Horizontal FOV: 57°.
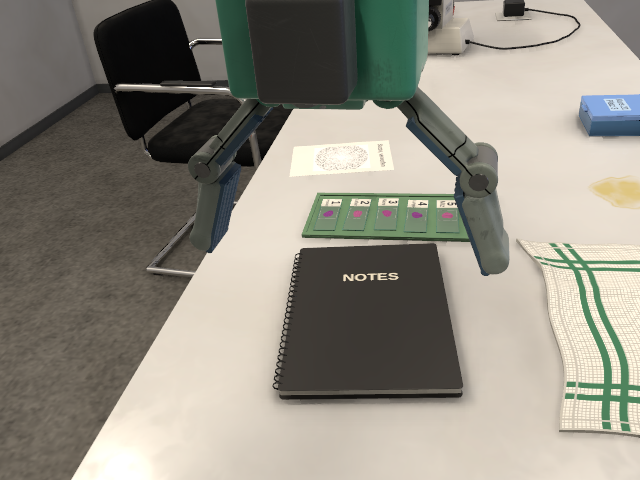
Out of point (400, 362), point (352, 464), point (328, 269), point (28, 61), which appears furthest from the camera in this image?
point (28, 61)

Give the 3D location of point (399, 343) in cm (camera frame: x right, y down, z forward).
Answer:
(6.9, 9.0, 51.1)

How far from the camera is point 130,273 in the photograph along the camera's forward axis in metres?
2.031

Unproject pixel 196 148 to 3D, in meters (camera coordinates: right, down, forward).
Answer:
(-0.364, -0.270, 1.731)

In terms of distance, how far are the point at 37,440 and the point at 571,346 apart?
4.493 ft

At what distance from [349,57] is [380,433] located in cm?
33.0

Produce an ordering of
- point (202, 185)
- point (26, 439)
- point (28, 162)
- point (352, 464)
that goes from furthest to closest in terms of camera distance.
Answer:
point (28, 162), point (26, 439), point (352, 464), point (202, 185)

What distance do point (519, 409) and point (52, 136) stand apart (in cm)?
330.1

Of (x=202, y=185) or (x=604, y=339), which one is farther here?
(x=604, y=339)

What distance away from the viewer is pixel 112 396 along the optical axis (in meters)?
1.548

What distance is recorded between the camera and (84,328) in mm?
1798

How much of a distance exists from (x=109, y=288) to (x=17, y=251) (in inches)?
20.56

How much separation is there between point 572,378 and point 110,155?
110.89 inches

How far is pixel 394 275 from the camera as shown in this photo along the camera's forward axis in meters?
0.595

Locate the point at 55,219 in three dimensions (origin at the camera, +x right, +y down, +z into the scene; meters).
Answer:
(-1.087, -0.084, 2.413)

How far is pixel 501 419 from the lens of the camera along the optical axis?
1.472 feet

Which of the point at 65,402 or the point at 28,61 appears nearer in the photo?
the point at 65,402

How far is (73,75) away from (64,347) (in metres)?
2.405

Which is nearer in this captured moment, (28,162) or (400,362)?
(400,362)

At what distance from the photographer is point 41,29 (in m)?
3.294

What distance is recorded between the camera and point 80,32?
365.0 cm

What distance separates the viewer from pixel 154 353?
545 millimetres

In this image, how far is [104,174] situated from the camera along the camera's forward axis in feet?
9.024
